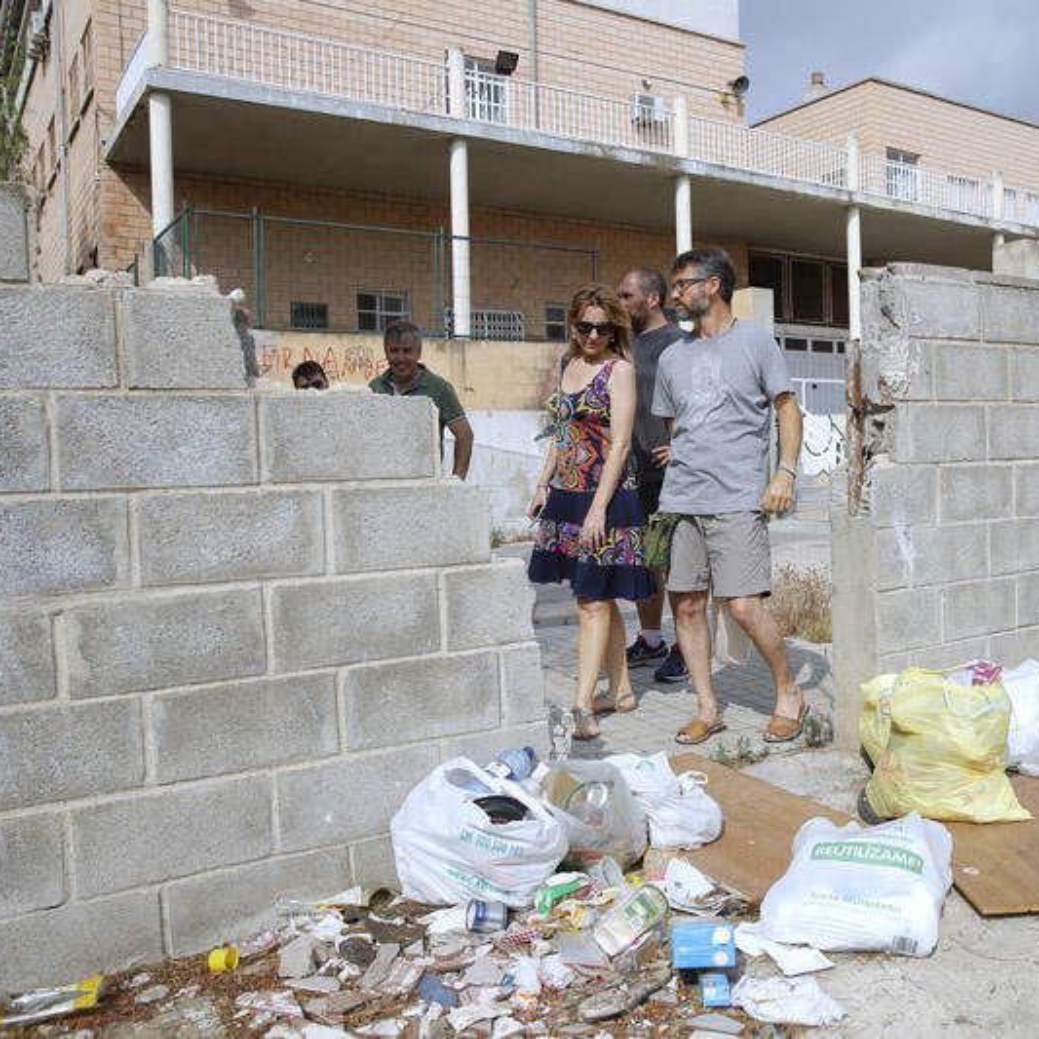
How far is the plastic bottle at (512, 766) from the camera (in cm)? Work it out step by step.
Edge pixels: (492, 764), (537, 764)
Actual size ≈ 14.1 cm
Size in pixels = 537 - 492 = 45 px
Focal length ≈ 1080 px
Depth = focal length × actual size / size in pixels = 1080 × 14.1 / 45 = 338.4 cm
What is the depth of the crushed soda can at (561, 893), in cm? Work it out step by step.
Edge pixels: (533, 908), (588, 877)
Actual size ≈ 18.8 cm
Size in pixels = √((588 - 533)² + (908 - 877)²) = 63 px
Depth = focal length × actual size / size in pixels = 1080 × 18.8 / 63 = 322.3 cm
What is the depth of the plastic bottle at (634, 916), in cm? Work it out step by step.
Edge pixels: (597, 945), (662, 892)
Actual size ≈ 23.3 cm
Size in pixels = √((662 - 597)² + (945 - 892)²) = 84 px
Depth = focal length × actual size / size in pixels = 1080 × 23.3 / 84 = 299.6 cm
